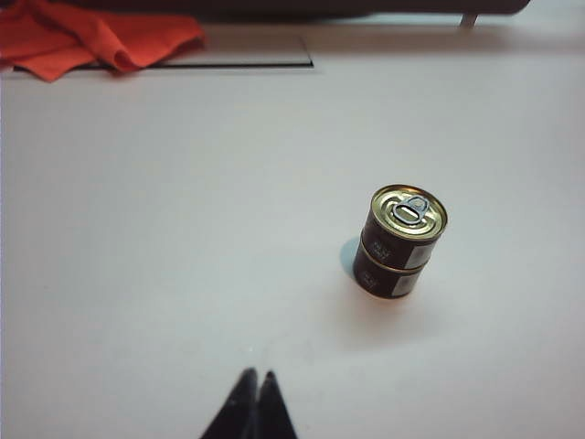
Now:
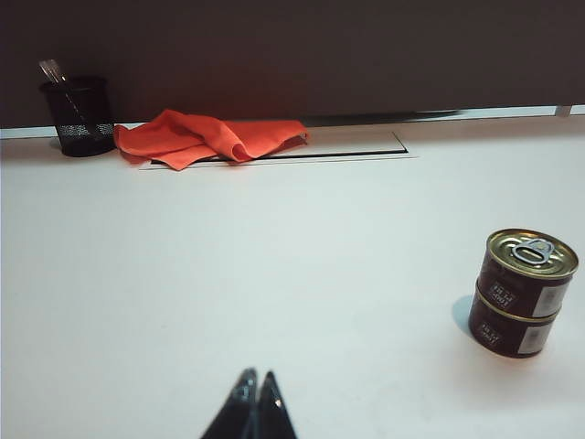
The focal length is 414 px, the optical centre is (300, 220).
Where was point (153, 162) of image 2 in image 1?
[16, 68]
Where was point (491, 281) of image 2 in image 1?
[372, 237]
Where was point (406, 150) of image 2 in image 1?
[311, 63]
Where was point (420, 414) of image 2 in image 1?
[303, 359]
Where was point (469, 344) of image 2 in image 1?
[351, 287]
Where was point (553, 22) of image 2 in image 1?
out of view
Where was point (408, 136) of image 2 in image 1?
[314, 44]
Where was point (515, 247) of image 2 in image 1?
[395, 205]
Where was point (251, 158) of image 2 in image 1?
[138, 68]
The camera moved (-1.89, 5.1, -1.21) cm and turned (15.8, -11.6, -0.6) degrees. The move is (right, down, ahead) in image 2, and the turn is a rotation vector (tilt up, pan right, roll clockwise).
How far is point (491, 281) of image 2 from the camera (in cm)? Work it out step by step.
Match in image 1: (372, 237)
Lens distortion: small
Without the rotation = (372, 237) rotated by (-15.8, 11.6, 0.6) degrees = (469, 362)
Parallax in y = 362 - 281 = 81 px
Pixels from centre = 362 - 220 = 142 px
Depth = (focal length * move down - pixels from centre * move ahead) / parallax = (414 * 5.1 - 142 * (-1.21)) / 81 = (2111.4 - (-171.82)) / 81 = 2283.22 / 81 = 28.2 cm
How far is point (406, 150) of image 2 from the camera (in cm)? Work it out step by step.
Match in image 1: (311, 63)
Lens distortion: small
Without the rotation = (311, 63) rotated by (-15.8, 11.6, 0.6) degrees = (395, 183)
Parallax in y = 183 - 150 = 33 px
Pixels from centre = 183 - 220 = -37 px
Depth = (focal length * move down - pixels from centre * move ahead) / parallax = (414 * 5.1 - (-37) * (-1.21)) / 33 = (2111.4 - 44.77) / 33 = 2066.63 / 33 = 62.6 cm
